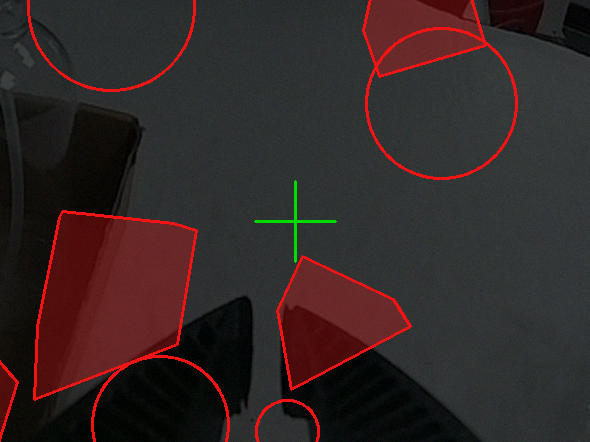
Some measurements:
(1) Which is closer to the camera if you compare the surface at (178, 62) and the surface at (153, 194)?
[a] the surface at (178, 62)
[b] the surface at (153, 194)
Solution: [b]
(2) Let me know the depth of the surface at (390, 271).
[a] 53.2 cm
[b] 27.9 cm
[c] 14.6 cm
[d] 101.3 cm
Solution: [b]
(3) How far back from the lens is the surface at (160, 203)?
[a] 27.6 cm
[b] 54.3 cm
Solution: [a]
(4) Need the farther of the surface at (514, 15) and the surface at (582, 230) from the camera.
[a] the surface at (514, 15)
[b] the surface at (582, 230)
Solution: [a]
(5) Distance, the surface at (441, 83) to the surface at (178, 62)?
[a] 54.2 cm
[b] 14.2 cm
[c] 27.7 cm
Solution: [b]
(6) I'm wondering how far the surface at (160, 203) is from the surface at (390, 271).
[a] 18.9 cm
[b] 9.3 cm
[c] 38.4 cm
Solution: [b]
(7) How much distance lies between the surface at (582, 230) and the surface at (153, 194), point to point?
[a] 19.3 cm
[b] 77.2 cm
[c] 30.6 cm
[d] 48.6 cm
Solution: [a]
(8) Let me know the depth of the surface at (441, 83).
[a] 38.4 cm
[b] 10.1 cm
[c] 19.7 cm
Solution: [a]
